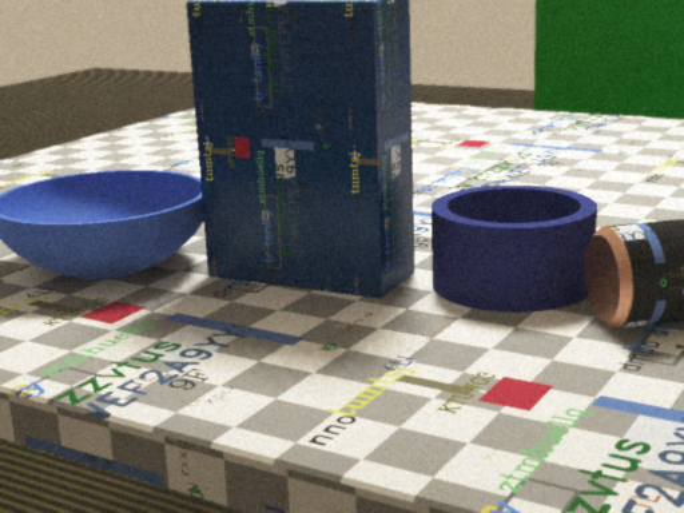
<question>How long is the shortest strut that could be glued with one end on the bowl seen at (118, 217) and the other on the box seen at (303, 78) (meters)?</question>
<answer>0.006 metres</answer>
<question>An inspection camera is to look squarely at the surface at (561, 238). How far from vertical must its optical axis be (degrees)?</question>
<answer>90°</answer>
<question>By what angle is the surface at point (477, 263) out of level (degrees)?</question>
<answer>90°</answer>
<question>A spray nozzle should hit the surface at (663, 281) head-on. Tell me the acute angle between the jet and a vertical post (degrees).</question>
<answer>79°</answer>
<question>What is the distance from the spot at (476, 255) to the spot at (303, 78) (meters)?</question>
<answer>0.137 metres</answer>
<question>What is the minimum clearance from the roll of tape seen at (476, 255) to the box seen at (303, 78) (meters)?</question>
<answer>0.014 metres</answer>
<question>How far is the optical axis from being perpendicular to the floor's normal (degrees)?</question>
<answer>18°</answer>
